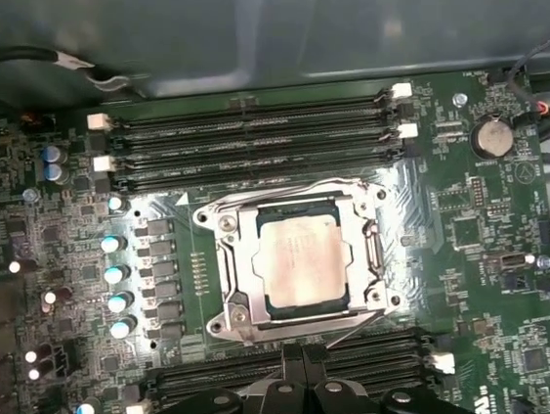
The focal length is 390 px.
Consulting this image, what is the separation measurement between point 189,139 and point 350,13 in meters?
0.097

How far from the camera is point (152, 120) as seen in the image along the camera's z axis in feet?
0.642

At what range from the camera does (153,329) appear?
7.59 inches

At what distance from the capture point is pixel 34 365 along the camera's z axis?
176mm

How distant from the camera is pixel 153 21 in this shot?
5.48 inches

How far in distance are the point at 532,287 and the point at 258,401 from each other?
0.596 ft

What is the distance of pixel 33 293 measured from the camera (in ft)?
0.619

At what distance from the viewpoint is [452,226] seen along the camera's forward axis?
0.209 metres

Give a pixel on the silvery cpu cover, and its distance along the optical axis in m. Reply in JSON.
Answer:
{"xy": [230, 268], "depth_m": 0.193}

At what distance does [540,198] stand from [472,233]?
46 mm

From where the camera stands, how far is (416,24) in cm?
16.1

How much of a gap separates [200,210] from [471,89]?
16.2 centimetres

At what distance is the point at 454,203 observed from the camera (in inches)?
8.25

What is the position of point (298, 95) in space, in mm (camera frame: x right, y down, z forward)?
(12, -58, 204)

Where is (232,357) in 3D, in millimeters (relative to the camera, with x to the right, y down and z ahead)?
(-21, 76, 194)

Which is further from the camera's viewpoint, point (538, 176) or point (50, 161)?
point (538, 176)

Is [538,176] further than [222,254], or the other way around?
[538,176]
